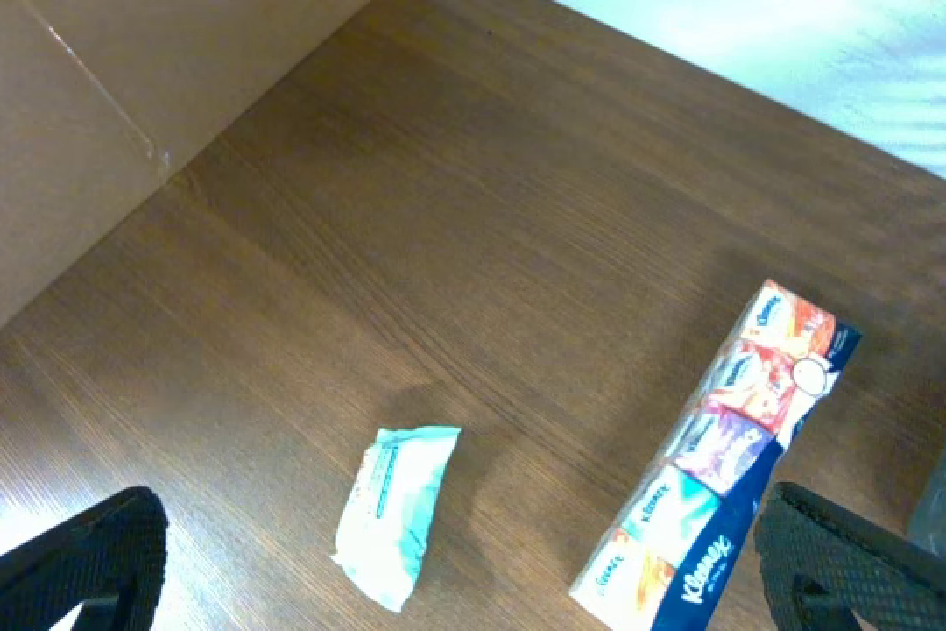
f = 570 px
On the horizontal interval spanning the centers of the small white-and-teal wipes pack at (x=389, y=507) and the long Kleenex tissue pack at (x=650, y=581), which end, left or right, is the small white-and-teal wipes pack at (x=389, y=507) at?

left

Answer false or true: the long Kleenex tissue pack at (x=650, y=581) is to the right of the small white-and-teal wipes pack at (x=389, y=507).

true

